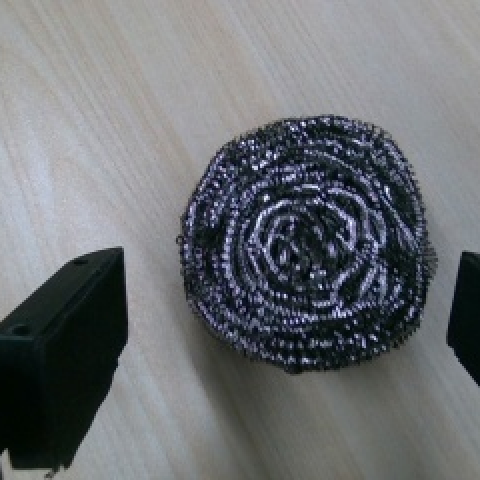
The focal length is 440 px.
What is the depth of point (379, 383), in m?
0.124
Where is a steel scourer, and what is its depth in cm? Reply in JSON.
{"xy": [307, 239], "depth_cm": 9.1}
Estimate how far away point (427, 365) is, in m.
0.124
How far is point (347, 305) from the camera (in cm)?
8.9
